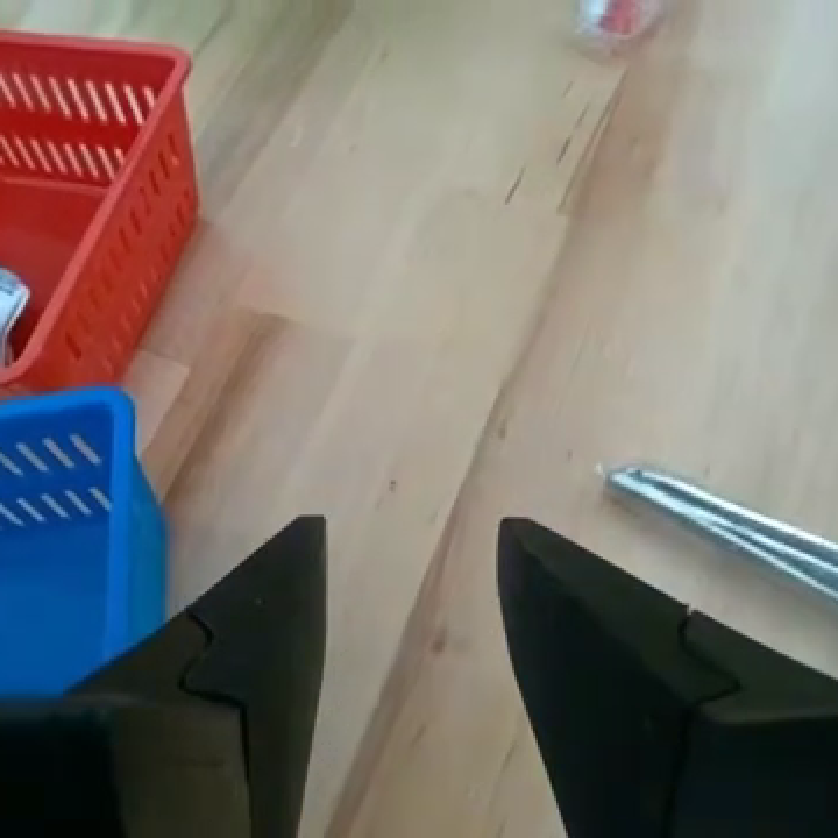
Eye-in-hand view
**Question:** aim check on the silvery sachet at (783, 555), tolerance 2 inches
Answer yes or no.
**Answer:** no

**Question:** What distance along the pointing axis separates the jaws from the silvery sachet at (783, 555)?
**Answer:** 5.9 centimetres

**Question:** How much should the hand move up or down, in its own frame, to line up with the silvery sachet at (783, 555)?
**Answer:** 3.3 centimetres down

